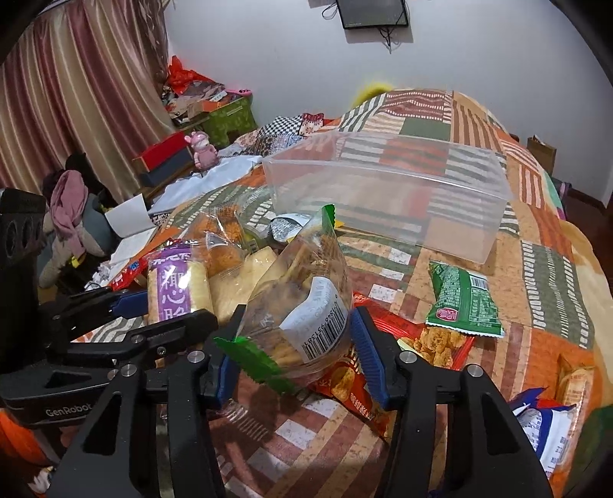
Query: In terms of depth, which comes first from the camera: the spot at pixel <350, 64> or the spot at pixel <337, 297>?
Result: It's the spot at pixel <337, 297>.
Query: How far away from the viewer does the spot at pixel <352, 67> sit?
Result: 1130 millimetres, roughly.
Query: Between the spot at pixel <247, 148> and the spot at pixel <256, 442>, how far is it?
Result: ~1185 millimetres
